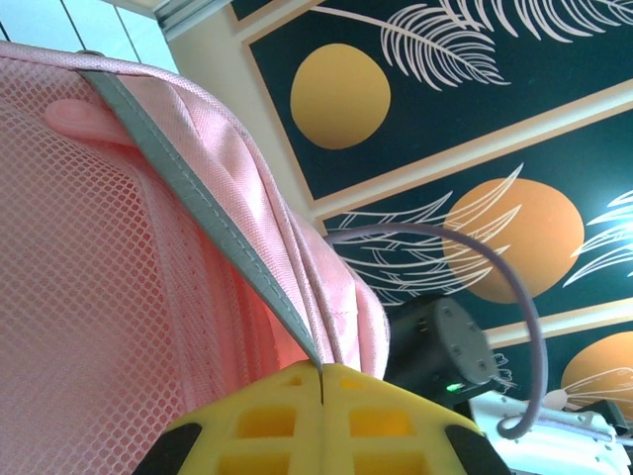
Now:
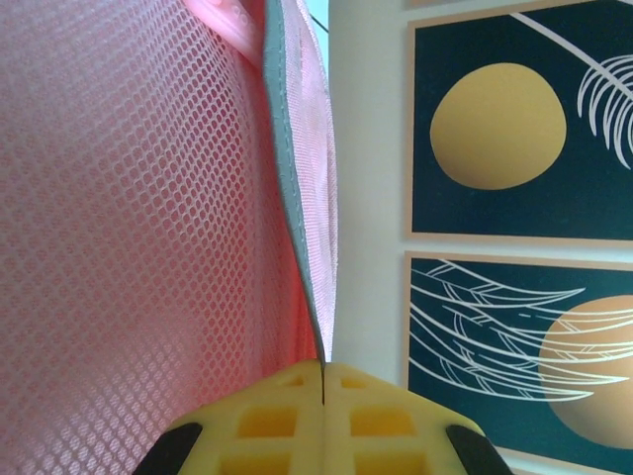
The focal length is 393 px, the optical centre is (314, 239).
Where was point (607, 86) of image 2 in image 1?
[399, 36]
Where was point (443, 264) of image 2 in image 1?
[347, 215]
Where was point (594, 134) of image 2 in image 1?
[406, 73]
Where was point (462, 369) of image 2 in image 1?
[396, 290]
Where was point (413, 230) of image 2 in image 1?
[315, 198]
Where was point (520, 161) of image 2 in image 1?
[366, 114]
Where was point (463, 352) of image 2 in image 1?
[391, 277]
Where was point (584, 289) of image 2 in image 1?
[452, 191]
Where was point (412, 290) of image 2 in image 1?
[334, 245]
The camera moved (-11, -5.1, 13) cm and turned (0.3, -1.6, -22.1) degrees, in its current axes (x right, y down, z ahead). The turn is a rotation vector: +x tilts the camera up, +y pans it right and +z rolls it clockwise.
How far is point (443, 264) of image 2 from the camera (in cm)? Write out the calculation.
In image 1: (347, 215)
Lens distortion: small
Without the rotation = (347, 215) rotated by (-0.3, 1.6, 22.1) degrees = (364, 233)
Disparity in x = 364 - 443 = -79 px
Pixels from centre = 364 - 314 = 50 px
Depth = (focal length × move right - pixels from centre × move ahead) / disparity = (393 × (-11) - 50 × 13) / (-79) = (-4323 - 650) / (-79) = -4973 / (-79) = 62.9 cm
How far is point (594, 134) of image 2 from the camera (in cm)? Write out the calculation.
In image 1: (406, 73)
Lens distortion: small
Without the rotation = (406, 73) rotated by (-0.3, 1.6, 22.1) degrees = (473, 123)
Disparity in x = 473 - 594 = -121 px
Pixels from centre = 473 - 314 = 159 px
Depth = (focal length × move right - pixels from centre × move ahead) / disparity = (393 × (-11) - 159 × 13) / (-121) = (-4323 - 2067) / (-121) = -6390 / (-121) = 52.8 cm
